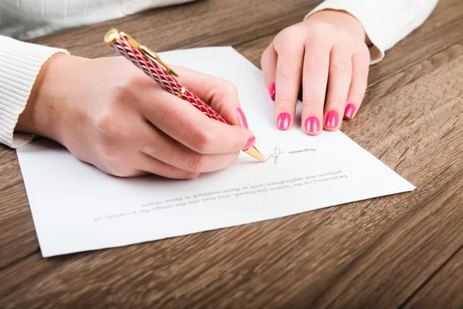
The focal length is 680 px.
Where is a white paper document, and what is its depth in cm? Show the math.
Position in the image: (209, 195)
Edge pixels: (30, 205), (376, 158)
Apparent span = √((376 − 30)² + (205 − 158)²) = 349 px
True span ≈ 21.6 cm
Depth = focal length × true span / apparent span = 680 × 21.6 / 349 = 42.1 cm
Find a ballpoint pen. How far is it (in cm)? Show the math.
Position in the image: (163, 75)
Edge pixels: (109, 32), (265, 160)
Apparent span = √((265 − 109)² + (160 − 32)²) = 202 px
True span ≈ 11.1 cm
Depth = focal length × true span / apparent span = 680 × 11.1 / 202 = 37.4 cm
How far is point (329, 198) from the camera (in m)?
0.418
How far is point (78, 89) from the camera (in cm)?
44.0
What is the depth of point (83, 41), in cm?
60.5
